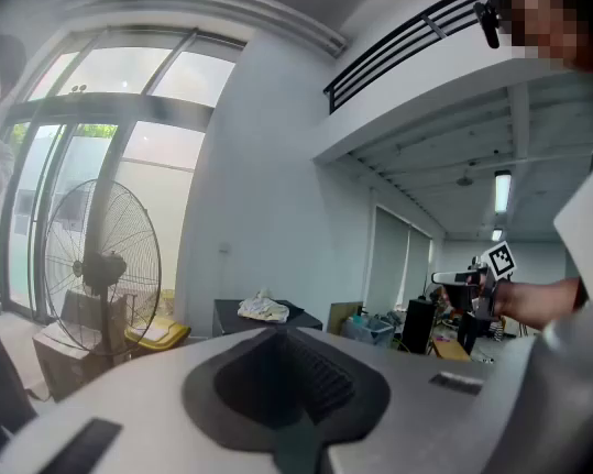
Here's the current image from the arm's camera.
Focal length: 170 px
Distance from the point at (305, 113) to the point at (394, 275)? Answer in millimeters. 3383
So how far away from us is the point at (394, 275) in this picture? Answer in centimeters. 328.0
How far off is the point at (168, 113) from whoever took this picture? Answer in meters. 1.258
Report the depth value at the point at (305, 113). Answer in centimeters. 185.5
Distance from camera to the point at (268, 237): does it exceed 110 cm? Yes
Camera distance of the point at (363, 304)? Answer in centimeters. 233.3
